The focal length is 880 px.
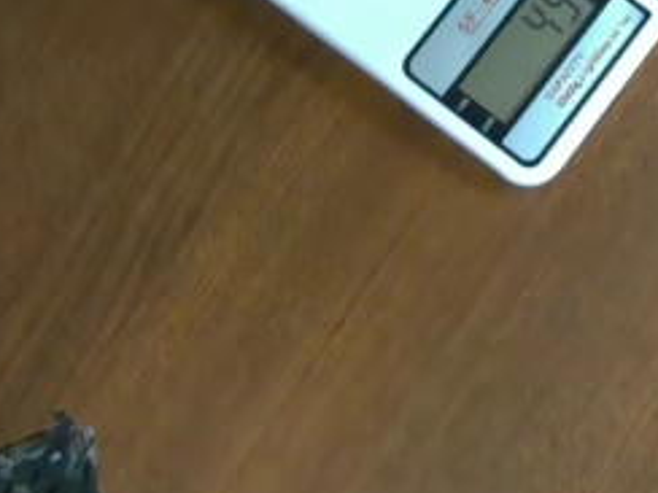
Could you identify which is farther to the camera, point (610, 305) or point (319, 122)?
point (319, 122)

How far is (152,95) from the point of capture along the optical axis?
0.325 metres

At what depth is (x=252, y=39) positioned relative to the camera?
319mm

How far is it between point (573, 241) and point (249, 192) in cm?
11.3

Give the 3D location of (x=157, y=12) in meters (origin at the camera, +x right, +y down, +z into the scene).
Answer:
(-0.059, -0.084, 0.326)

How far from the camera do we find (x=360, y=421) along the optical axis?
305 millimetres

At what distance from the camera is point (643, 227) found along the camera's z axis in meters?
0.288

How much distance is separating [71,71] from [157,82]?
3.1 centimetres

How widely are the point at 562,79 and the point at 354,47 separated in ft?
0.227

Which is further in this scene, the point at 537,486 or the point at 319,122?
the point at 319,122

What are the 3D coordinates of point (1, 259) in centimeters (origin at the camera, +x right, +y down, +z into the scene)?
(-10.9, 0.4, 33.3)

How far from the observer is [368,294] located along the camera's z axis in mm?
306

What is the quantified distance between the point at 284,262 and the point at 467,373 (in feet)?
0.241

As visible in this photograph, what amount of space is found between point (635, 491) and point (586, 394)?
36mm

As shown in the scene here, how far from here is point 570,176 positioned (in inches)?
11.58

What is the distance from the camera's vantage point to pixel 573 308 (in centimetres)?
29.2

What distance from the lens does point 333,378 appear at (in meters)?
0.308

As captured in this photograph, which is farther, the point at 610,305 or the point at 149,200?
the point at 149,200

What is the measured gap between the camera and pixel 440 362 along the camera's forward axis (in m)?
0.301

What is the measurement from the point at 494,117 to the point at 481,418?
0.102 metres

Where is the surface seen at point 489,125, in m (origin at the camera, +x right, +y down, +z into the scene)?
(0.053, -0.040, 0.283)
